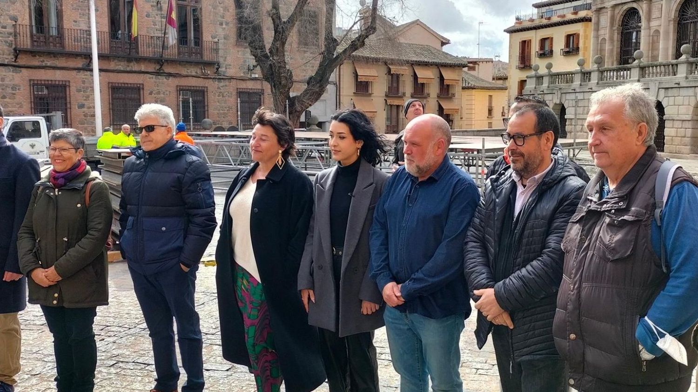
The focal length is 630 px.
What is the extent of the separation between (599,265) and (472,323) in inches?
131

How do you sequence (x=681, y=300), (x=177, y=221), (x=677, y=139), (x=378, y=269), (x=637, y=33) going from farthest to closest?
(x=637, y=33) > (x=677, y=139) > (x=177, y=221) > (x=378, y=269) > (x=681, y=300)

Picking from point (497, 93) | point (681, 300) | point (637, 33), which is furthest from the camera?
point (497, 93)

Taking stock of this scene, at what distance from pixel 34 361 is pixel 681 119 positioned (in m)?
26.7

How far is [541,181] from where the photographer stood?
2.89 metres

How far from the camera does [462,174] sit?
327 cm

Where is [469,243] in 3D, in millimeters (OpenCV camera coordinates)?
(591, 235, 3068)

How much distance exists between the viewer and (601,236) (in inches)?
95.1

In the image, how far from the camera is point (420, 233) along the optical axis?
10.4ft

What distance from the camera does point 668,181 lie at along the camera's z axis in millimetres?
2305

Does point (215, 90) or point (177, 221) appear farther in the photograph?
point (215, 90)

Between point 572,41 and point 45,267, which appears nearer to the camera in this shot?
point 45,267

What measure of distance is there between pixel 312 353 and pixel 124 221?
1501 mm

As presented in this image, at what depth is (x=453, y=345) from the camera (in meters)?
3.18

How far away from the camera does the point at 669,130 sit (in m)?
26.5

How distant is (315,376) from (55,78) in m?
23.9

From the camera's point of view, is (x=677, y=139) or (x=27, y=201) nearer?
(x=27, y=201)

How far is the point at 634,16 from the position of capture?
33156 millimetres

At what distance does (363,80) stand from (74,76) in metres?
16.5

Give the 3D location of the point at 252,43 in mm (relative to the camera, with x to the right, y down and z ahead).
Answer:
(-2799, -4446, 18250)

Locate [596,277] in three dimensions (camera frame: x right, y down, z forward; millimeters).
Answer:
(949, 312, 2404)

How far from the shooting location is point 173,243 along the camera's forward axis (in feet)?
12.6

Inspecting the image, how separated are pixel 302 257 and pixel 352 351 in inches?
24.0
